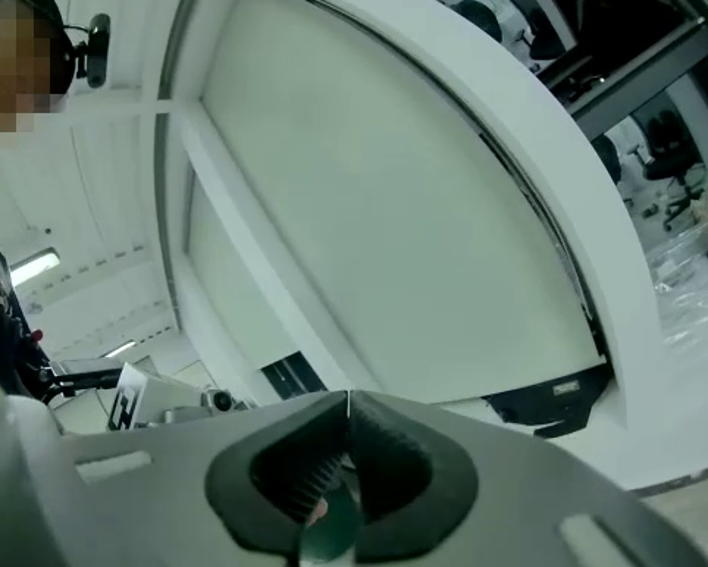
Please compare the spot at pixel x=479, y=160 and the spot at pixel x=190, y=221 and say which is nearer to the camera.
spot at pixel x=479, y=160
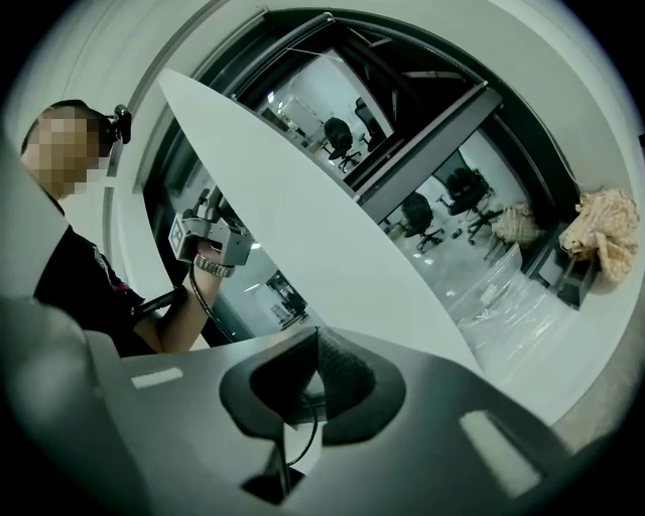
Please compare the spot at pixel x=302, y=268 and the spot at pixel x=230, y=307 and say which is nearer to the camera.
spot at pixel x=302, y=268
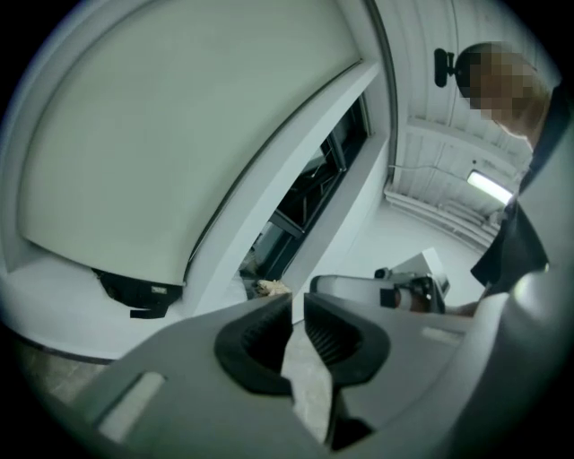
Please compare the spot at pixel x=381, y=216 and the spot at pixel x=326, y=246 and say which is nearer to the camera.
spot at pixel x=326, y=246
